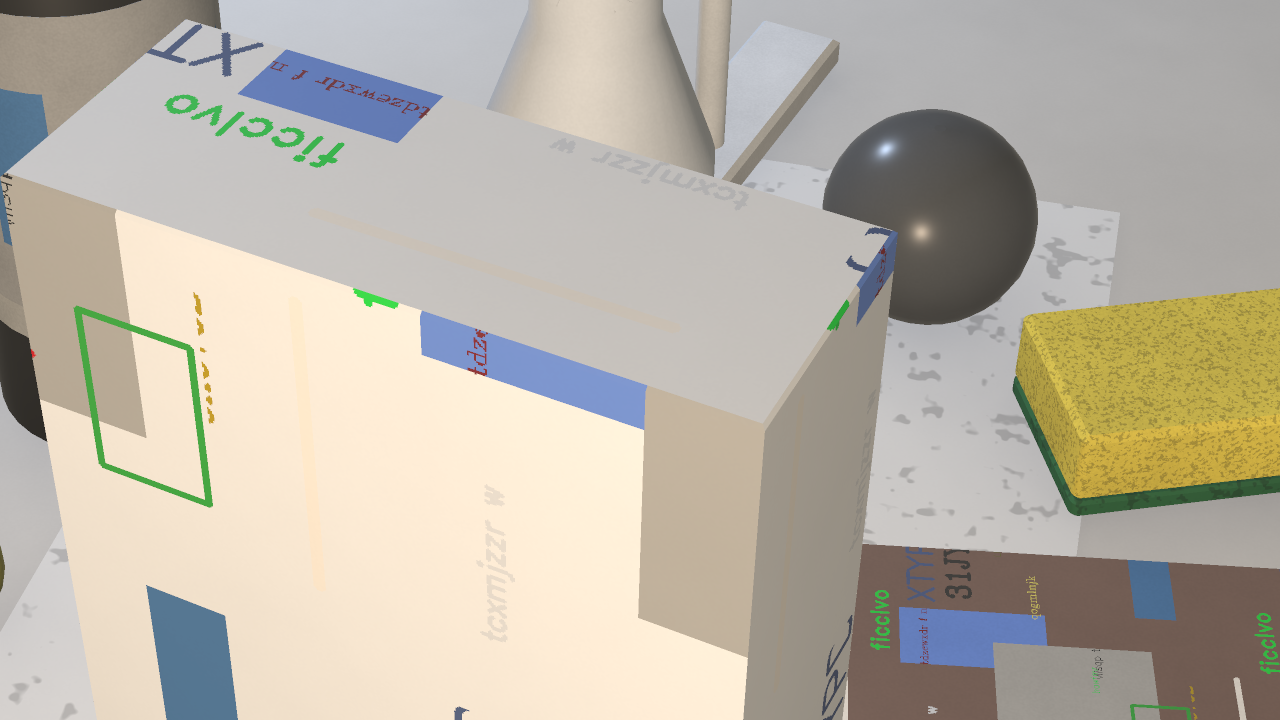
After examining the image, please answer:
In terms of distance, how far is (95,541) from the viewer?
20.63 inches

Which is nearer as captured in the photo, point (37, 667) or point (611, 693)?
point (611, 693)

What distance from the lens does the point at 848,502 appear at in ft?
1.60

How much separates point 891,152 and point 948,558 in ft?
0.48

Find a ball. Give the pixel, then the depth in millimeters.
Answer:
(940, 210), 729 millimeters

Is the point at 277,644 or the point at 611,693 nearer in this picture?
the point at 611,693

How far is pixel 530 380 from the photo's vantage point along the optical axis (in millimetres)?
435

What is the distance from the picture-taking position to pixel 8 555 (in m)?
0.69

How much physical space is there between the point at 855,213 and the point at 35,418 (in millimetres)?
250

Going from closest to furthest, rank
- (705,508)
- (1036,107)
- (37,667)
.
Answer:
(705,508) < (37,667) < (1036,107)

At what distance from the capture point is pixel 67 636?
2.180ft

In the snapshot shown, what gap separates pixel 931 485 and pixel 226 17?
34.2 cm

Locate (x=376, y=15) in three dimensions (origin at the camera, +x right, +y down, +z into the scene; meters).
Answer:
(-0.097, -0.127, 0.907)

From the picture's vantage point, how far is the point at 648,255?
0.45 m

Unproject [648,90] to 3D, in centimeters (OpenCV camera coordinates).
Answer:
(0.2, -6.3, 57.6)

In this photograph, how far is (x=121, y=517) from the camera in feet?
1.69

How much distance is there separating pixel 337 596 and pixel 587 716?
0.187 ft

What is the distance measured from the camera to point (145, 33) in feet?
2.09
